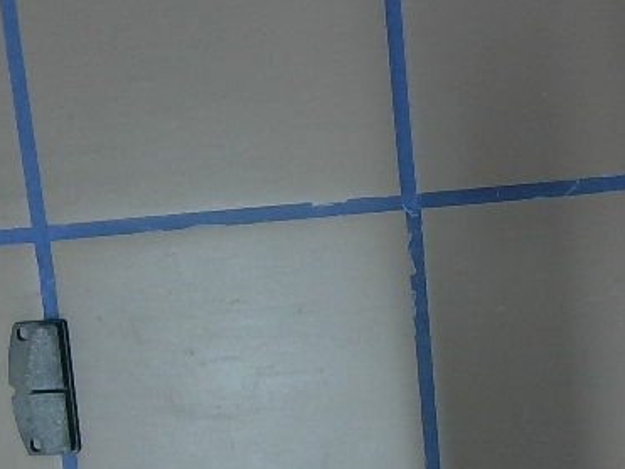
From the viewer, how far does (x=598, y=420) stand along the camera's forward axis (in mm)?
504

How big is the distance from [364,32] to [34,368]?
0.993 ft

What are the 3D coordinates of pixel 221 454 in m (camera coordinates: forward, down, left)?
(0.528, 0.147, 0.061)

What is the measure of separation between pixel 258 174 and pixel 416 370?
0.163 m

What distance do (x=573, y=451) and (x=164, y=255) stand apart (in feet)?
0.980

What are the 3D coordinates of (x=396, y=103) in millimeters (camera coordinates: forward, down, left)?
(493, -81, -53)

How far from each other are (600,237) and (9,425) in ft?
1.339

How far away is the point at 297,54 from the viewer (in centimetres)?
49.5

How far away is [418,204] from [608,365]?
16.4 cm

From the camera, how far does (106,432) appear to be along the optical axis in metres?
0.532

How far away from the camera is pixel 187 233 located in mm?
514

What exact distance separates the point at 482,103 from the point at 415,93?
0.043 meters

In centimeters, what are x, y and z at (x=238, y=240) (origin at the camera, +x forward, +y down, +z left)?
(51.1, 0.4, 4.7)

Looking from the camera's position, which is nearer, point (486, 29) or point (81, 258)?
point (486, 29)

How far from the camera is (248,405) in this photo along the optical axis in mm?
523

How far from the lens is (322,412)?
519mm

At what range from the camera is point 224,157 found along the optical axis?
0.506 m

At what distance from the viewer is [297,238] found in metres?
0.508

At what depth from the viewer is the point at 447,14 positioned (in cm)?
48.4

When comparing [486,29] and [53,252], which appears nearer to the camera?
[486,29]
